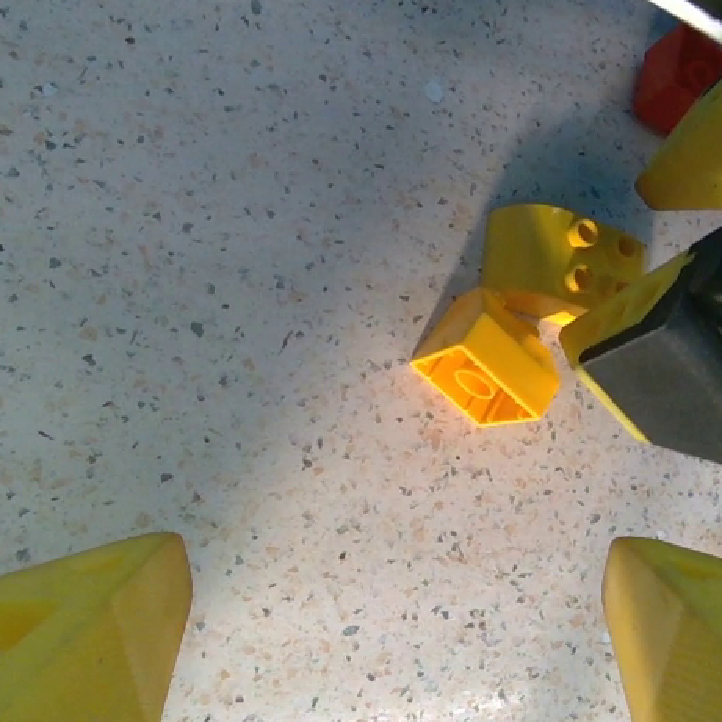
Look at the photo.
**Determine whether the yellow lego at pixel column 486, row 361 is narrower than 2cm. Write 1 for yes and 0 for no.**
0

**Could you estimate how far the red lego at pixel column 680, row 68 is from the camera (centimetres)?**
22.9

